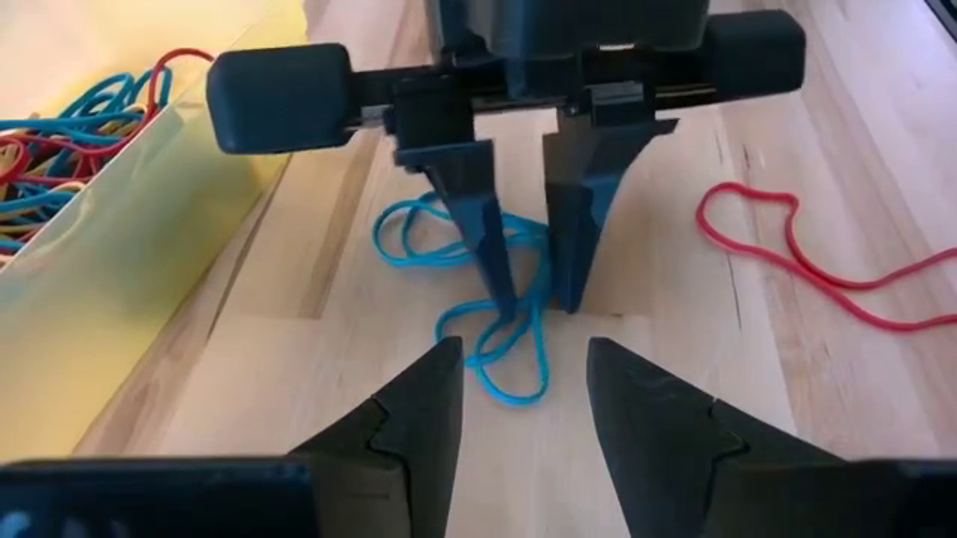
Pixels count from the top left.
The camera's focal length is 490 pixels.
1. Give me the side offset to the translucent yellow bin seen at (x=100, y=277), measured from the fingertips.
Estimate: 13.9 centimeters left.
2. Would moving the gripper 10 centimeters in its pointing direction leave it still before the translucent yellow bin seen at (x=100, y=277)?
No
